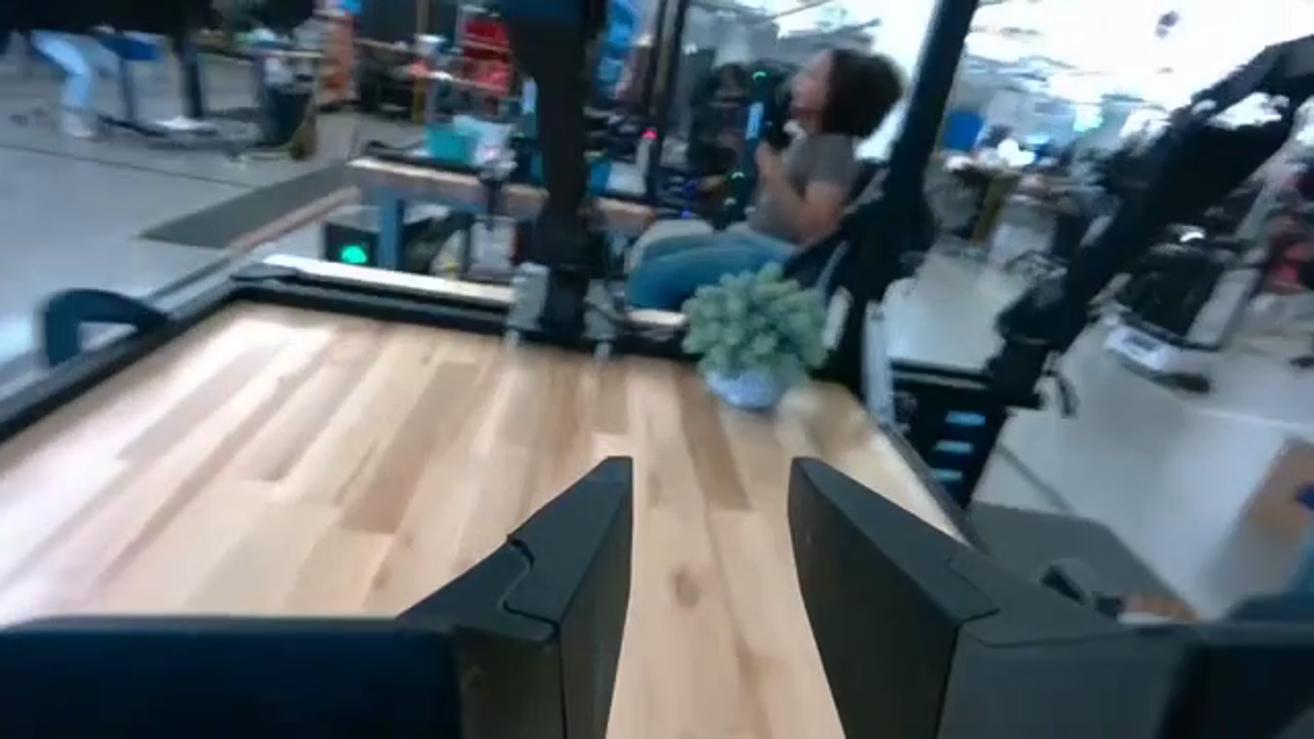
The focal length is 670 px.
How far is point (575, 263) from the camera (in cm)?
76.2
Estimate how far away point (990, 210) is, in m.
4.685
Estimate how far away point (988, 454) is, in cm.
89.4
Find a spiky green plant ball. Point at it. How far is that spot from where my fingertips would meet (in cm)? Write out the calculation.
Where the fingertips would meet: pixel (723, 491), depth ≈ 11.0 cm
Spiky green plant ball: pixel (754, 317), depth ≈ 66.7 cm
Ahead = object depth - fingertip depth = 66.7 - 11.0 = 55.7 cm
Right of the fingertips ≈ 8.3 cm
Down from the fingertips ≈ -7.7 cm
Distance = √(ahead² + right² + down²) = √(55.7² + 8.3² + (-7.7)²) = 56.8 cm
